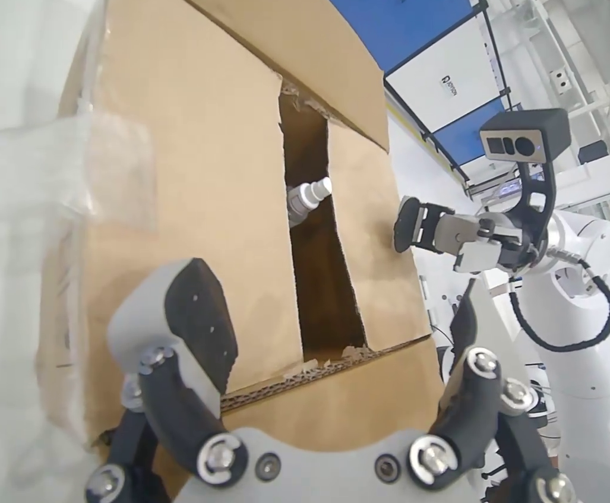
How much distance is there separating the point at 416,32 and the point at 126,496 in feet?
10.935

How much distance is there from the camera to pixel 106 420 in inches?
3.73

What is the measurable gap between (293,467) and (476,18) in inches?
137.18

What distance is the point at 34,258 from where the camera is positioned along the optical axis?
216 millimetres

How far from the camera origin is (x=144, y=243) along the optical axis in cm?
12.2

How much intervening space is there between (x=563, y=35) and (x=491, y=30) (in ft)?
10.729

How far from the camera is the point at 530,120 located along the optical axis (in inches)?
8.41

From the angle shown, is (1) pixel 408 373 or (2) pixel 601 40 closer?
(1) pixel 408 373

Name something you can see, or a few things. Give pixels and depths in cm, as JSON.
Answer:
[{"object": "white bottle", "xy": [307, 194], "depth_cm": 26.5}]

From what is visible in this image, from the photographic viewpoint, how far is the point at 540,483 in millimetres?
53

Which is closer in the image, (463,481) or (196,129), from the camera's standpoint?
(463,481)

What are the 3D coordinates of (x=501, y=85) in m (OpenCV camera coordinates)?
(2.288, -1.961, 3.143)

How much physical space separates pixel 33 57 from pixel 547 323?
0.576m

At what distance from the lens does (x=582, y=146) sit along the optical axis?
178.39 inches

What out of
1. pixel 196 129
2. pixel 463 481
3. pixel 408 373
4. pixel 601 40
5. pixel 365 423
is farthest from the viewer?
pixel 601 40

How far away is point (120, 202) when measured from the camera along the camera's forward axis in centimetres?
11.9

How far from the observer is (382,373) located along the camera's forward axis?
0.716ft

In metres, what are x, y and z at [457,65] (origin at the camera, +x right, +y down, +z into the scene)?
(1.580, -1.954, 2.873)
